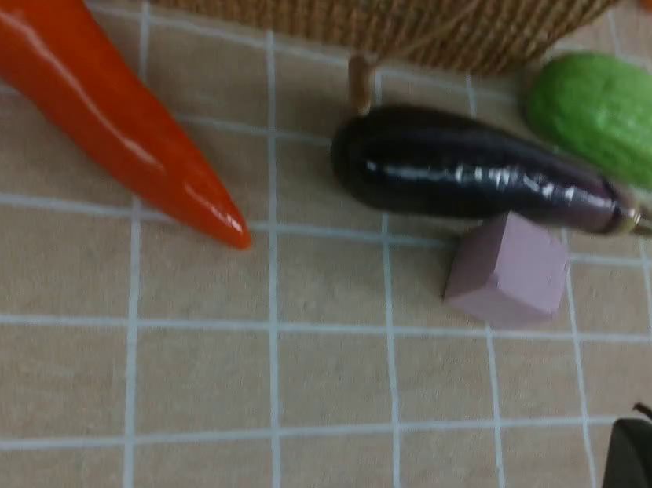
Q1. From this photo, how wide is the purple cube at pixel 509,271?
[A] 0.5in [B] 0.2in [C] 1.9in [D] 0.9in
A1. C

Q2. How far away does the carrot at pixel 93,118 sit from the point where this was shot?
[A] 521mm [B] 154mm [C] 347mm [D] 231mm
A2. D

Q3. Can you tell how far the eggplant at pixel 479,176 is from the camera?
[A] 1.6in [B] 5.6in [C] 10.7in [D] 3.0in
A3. C

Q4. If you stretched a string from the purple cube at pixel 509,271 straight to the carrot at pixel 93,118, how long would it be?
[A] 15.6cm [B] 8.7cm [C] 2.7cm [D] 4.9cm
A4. A

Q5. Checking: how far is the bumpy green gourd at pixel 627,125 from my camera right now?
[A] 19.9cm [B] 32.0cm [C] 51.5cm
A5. B

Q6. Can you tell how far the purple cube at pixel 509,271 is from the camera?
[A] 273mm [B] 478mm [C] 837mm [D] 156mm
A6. A

